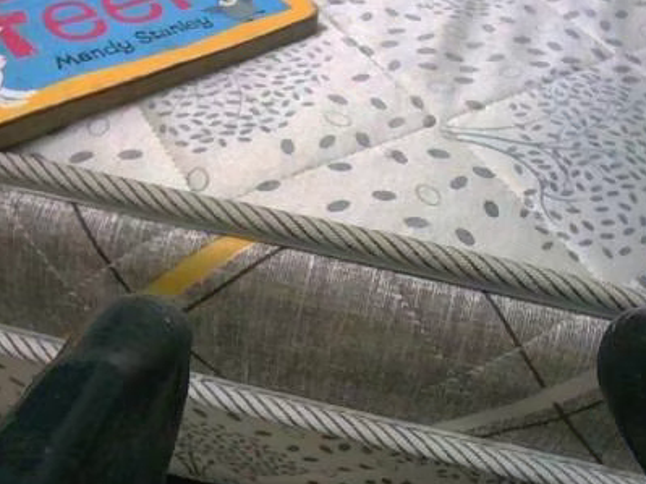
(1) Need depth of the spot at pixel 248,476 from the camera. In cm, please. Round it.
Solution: About 35 centimeters.
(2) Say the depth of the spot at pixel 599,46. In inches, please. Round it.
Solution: About 12 inches.
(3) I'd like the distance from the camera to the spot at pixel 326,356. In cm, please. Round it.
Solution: About 24 centimeters.
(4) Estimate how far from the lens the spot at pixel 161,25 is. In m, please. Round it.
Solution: About 0.30 meters.
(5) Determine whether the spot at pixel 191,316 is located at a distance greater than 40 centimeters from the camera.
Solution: No.
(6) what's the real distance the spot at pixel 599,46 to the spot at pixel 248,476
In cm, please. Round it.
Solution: About 28 centimeters.
